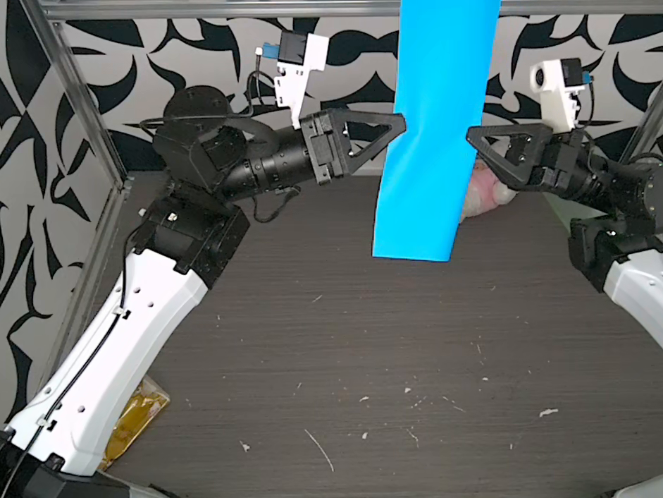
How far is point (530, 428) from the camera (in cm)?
86.7
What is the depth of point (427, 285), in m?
1.03
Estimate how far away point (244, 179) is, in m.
0.51
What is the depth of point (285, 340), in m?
0.97
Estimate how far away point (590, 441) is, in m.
0.86
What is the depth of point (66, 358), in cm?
43.2
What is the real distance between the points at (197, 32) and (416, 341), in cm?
69.7
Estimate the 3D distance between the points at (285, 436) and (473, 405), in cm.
31.3
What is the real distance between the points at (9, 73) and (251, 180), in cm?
63.1
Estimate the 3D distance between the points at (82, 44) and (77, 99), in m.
0.12
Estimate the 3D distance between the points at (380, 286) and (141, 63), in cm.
63.7
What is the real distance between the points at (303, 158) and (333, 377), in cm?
52.8
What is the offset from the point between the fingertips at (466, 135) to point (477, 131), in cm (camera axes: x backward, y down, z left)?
0.2, -0.4, -1.1
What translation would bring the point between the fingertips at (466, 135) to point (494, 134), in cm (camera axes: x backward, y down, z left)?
0.1, -0.1, -3.0
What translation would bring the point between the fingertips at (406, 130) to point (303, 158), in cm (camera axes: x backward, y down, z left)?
2.9, 3.1, 10.2
